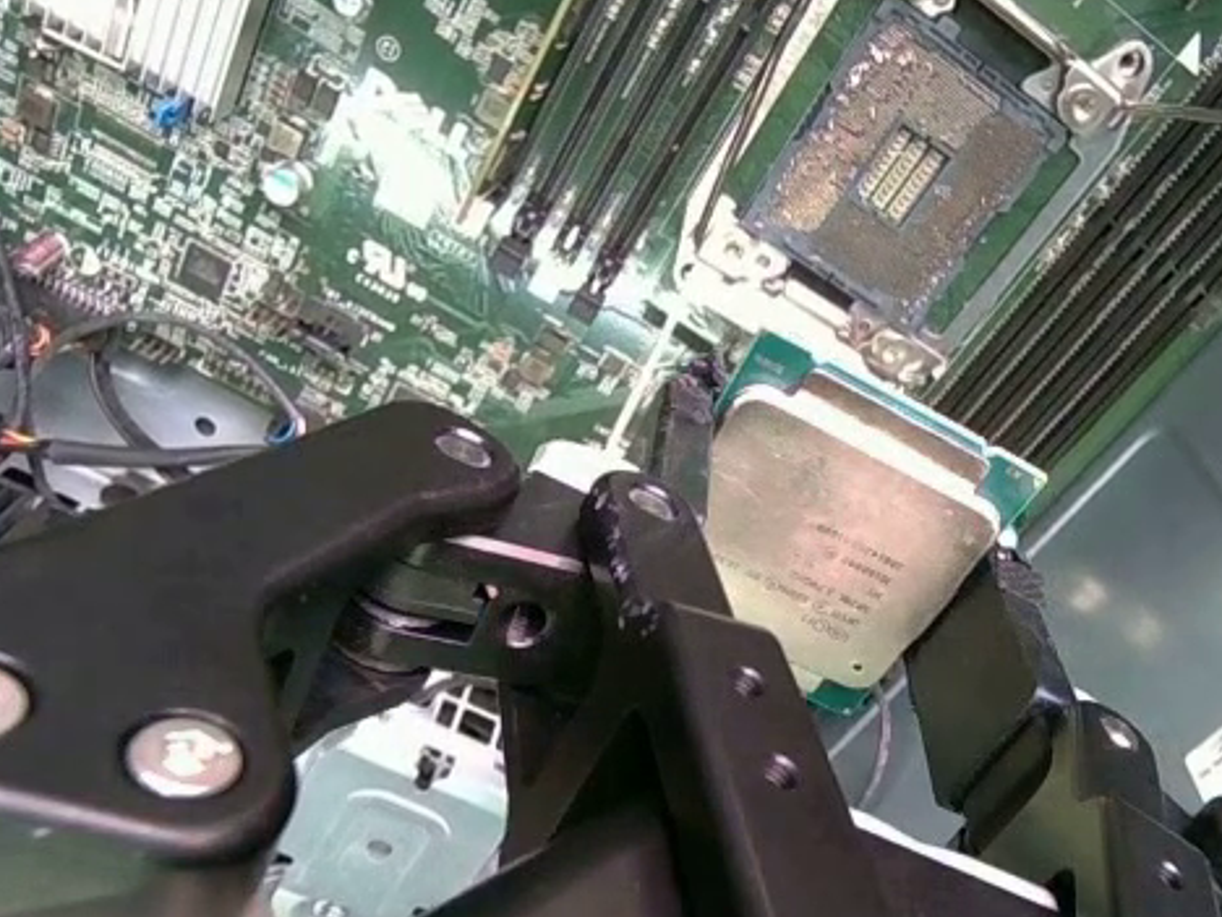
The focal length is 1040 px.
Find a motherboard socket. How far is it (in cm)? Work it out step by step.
Pixel: (917, 152)
Opposite edges: (817, 271), (980, 64)
Apparent size = √((980 − 817)² + (271 − 64)²) = 263 px
Physical size ≈ 5.7 cm
Distance from the camera = focal length × physical size ÷ apparent size = 1040 × 5.7 ÷ 263 = 22.5 cm
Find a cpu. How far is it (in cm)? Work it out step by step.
Pixel: (844, 510)
Opposite edges: (718, 411), (949, 602)
Apparent size = √((949 − 718)² + (602 − 411)²) = 300 px
Physical size ≈ 4.6 cm
Distance from the camera = focal length × physical size ÷ apparent size = 1040 × 4.6 ÷ 300 = 15.9 cm
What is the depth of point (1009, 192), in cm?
24.0
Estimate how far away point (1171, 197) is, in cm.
24.1
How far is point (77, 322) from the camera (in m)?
0.261
